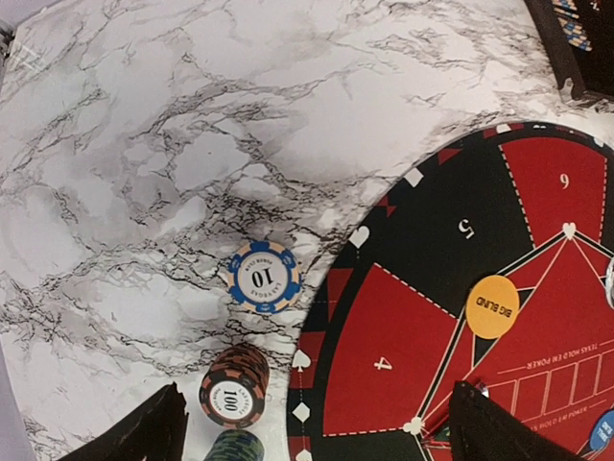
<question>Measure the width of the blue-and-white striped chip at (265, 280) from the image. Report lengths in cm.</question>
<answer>Width-wise, the blue-and-white striped chip at (265, 280) comes in at 4.1 centimetres.</answer>
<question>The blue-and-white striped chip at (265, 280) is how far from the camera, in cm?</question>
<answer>The camera is separated from the blue-and-white striped chip at (265, 280) by 17.7 centimetres.</answer>
